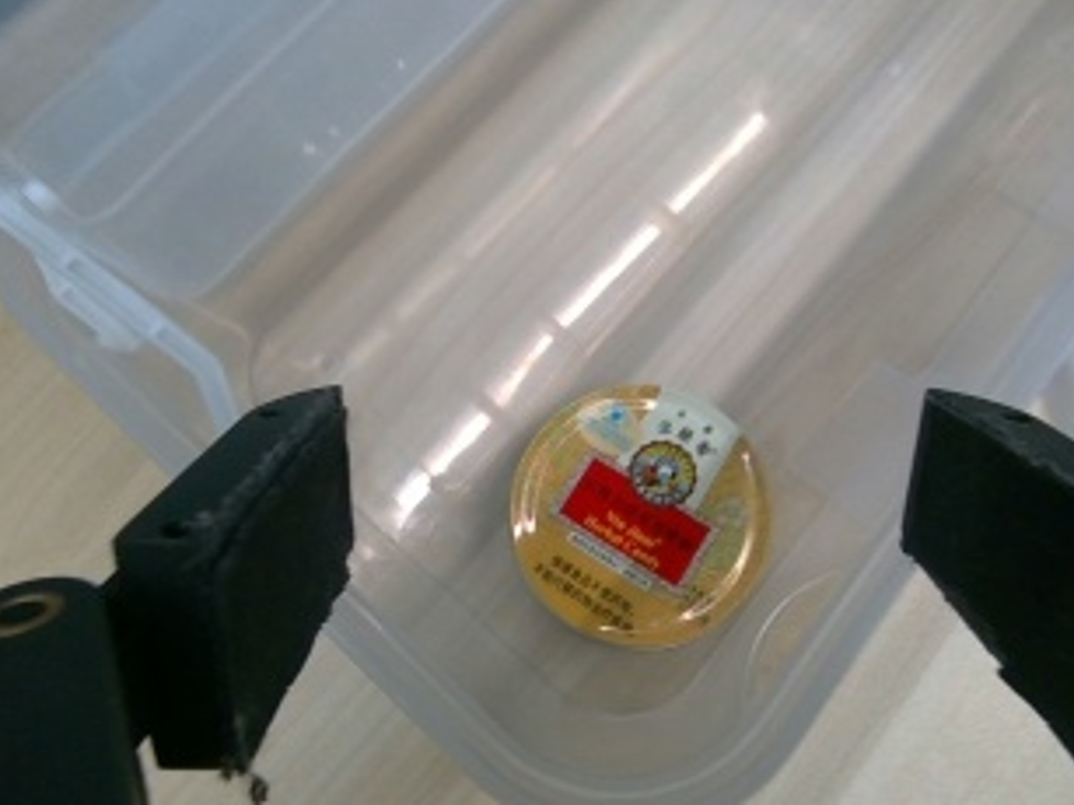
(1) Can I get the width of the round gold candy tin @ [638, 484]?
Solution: 2.7 in
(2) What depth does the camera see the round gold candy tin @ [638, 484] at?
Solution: 8.1 in
